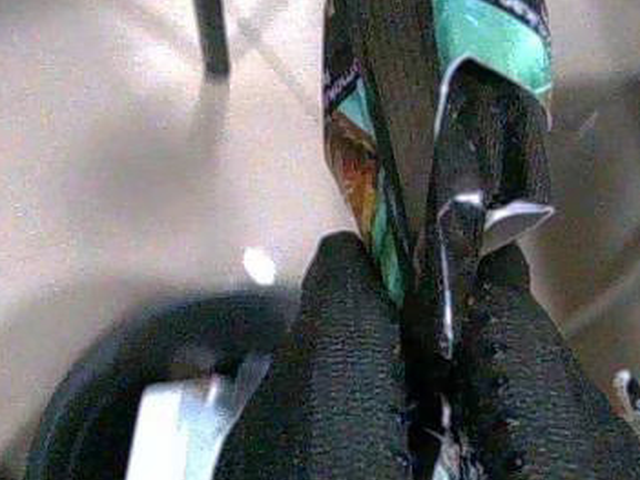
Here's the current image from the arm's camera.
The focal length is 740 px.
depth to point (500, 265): 8.3 cm
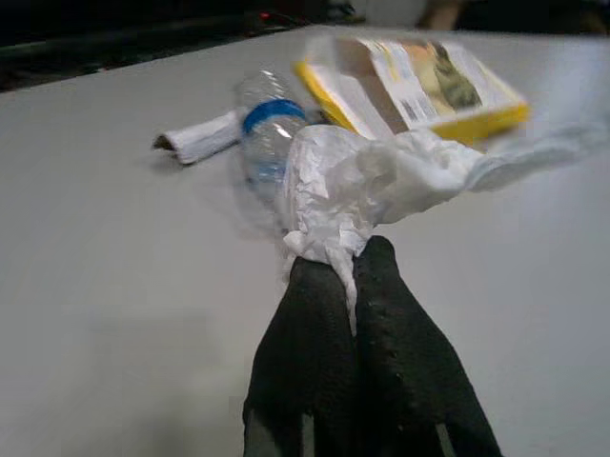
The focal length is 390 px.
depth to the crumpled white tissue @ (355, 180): 9.9 cm
